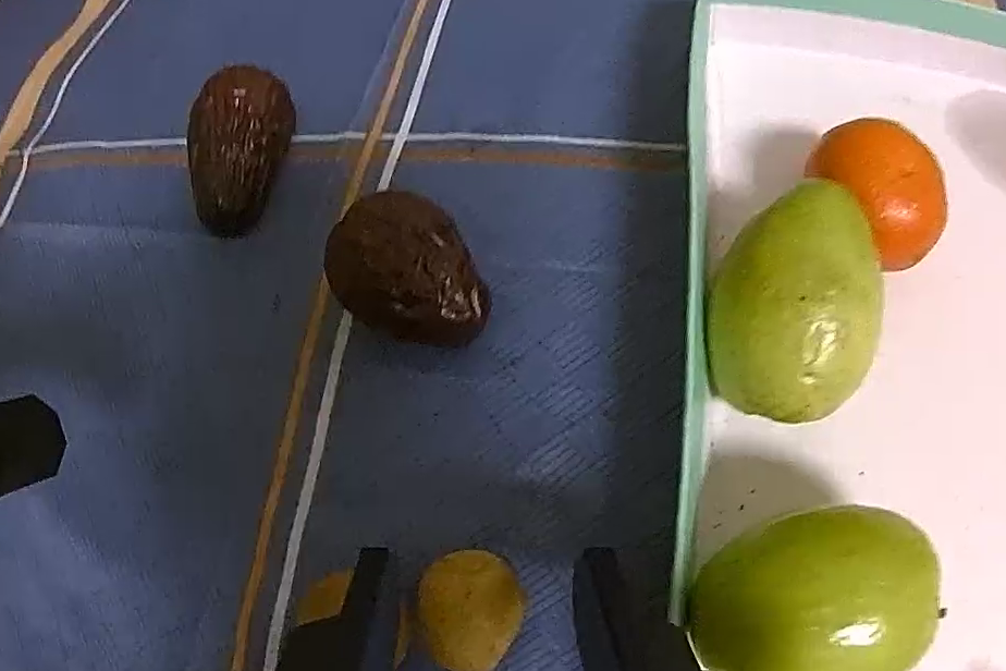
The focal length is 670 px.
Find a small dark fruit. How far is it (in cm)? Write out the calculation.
Position in the image: (401, 269)
Edges: (345, 306), (465, 245)
Size in pixels = sqrt((465 - 345)^2 + (306 - 245)^2) = 135 px
True size: about 3.3 cm
Distance = focal length * true size / size in pixels = 670 * 3.3 / 135 = 16.4 cm
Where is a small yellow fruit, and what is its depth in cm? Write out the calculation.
Position in the image: (467, 598)
Edges: (418, 612), (525, 612)
Size in pixels = 525 - 418 = 107 px
True size: about 2.2 cm
Distance = focal length * true size / size in pixels = 670 * 2.2 / 107 = 13.8 cm
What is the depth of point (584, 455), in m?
0.154
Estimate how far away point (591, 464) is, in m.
0.153
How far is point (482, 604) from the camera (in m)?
0.130
